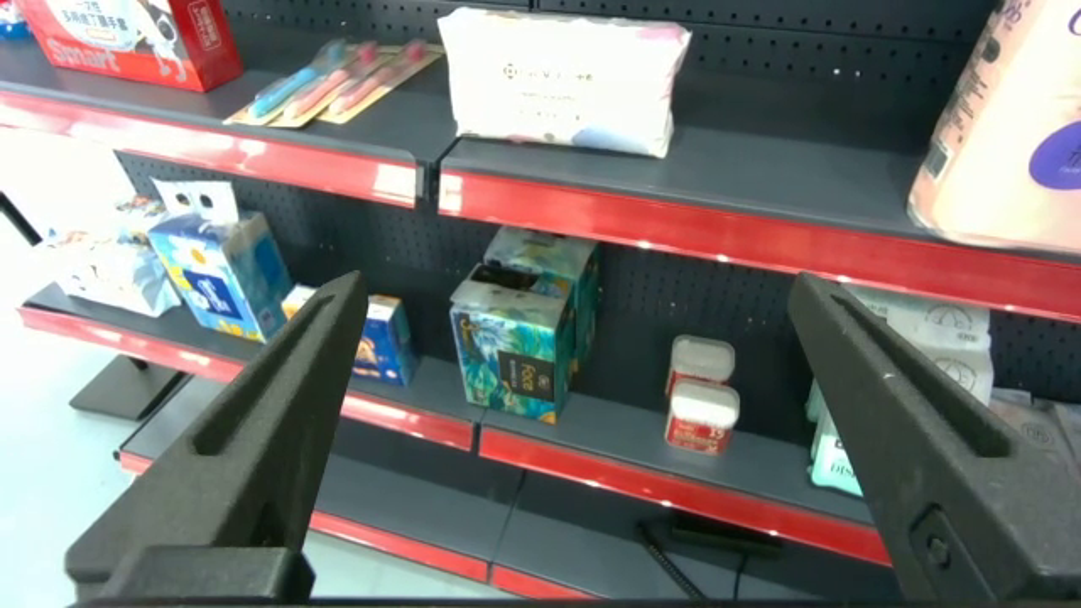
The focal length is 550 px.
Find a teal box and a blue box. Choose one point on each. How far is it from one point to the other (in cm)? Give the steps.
Teal box: pixel (223, 262), depth ~ 72.7 cm
Blue box: pixel (384, 362), depth ~ 74.5 cm
Offset in the image plane ~ 24.9 cm
Depth offset = 74.5 - 72.7 = 1.8 cm
Total distance = sqrt(offset in the image plane**2 + depth offset**2) = sqrt(24.9**2 + 1.8**2) = 25.0 cm
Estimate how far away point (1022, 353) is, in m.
0.717
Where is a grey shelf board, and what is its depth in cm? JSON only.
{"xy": [402, 129], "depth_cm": 52.1}
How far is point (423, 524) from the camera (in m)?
0.971
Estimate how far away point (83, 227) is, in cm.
90.4
